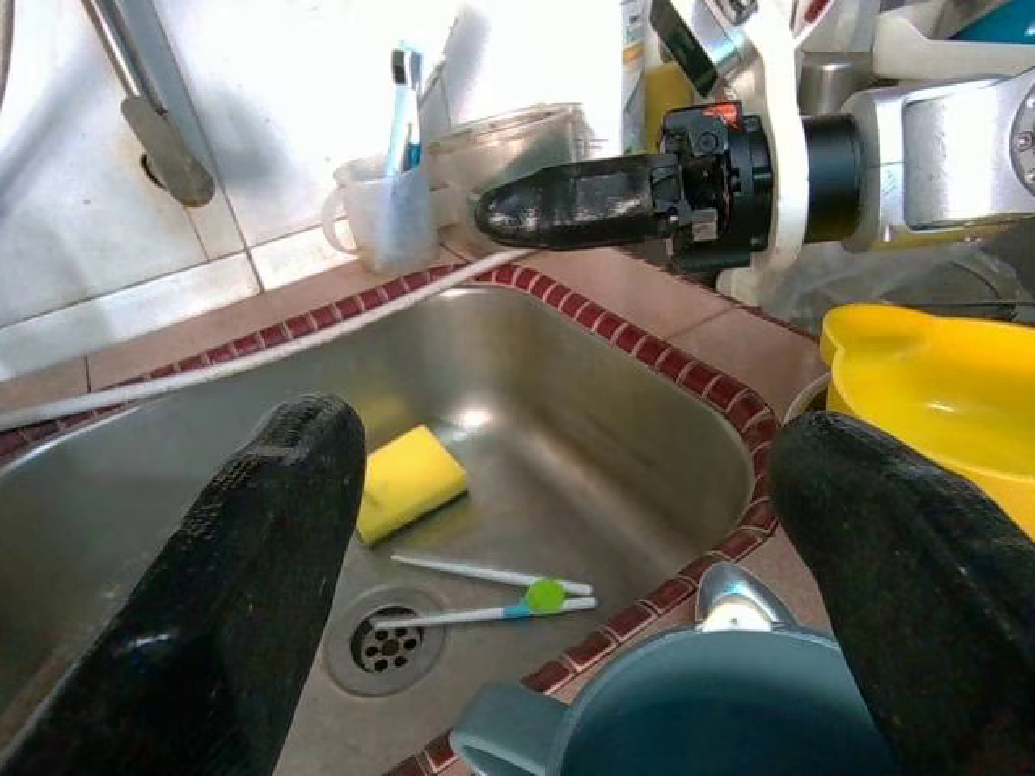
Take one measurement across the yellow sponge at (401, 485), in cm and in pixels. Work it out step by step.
True size ≈ 6.7 cm
Opposite edges: (380, 447), (419, 516)
Size in pixels = sqrt((419 - 380)^2 + (516 - 447)^2) = 79 px
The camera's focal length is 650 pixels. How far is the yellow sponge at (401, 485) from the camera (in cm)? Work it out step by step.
Distance = focal length * true size / size in pixels = 650 * 6.7 / 79 = 55.1 cm
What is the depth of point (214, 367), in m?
0.44
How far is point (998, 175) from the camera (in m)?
0.22
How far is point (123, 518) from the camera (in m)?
0.44
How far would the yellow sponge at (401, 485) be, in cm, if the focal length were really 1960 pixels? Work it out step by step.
Distance = focal length * true size / size in pixels = 1960 * 6.7 / 79 = 166.2 cm
